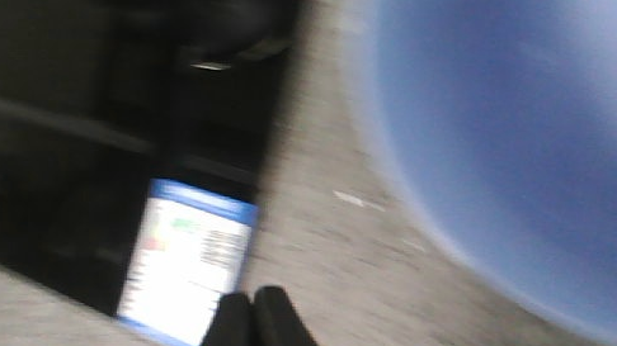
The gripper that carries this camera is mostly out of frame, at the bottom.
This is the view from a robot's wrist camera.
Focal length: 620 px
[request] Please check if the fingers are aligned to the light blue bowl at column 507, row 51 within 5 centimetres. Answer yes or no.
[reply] No.
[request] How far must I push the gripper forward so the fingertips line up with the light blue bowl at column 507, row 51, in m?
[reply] Around 0.114 metres.
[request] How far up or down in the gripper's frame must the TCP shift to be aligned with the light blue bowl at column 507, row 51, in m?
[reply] Up by 0.033 metres.
